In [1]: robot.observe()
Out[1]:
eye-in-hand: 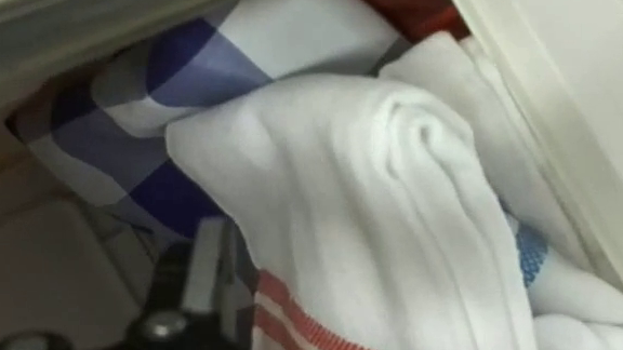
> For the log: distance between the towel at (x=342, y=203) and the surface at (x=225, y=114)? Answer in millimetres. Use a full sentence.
The vector from the towel at (x=342, y=203) to the surface at (x=225, y=114) has a length of 51 millimetres.
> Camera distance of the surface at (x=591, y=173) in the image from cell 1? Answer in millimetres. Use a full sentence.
Seen from the camera, the surface at (x=591, y=173) in the image from cell 1 lies at a depth of 209 millimetres.
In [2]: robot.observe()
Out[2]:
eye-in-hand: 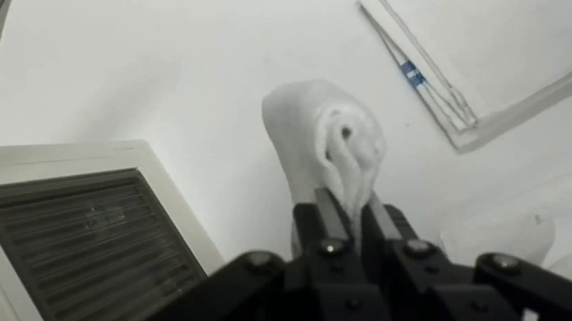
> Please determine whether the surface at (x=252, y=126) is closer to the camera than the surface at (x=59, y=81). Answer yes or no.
yes
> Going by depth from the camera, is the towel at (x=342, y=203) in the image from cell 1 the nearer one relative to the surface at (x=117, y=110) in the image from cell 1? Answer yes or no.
yes
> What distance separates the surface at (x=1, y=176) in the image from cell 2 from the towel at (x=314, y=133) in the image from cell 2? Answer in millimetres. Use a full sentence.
The 3D distance between the surface at (x=1, y=176) in the image from cell 2 and the towel at (x=314, y=133) in the image from cell 2 comes to 272 millimetres.
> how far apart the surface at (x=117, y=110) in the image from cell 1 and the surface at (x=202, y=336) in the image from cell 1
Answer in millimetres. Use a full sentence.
The vector from the surface at (x=117, y=110) in the image from cell 1 to the surface at (x=202, y=336) in the image from cell 1 has a length of 187 millimetres.
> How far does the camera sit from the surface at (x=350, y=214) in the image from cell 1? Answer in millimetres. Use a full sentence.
The scene depth at the surface at (x=350, y=214) in the image from cell 1 is 206 millimetres.
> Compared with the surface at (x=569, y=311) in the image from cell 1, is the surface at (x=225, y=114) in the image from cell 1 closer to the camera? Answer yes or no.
no
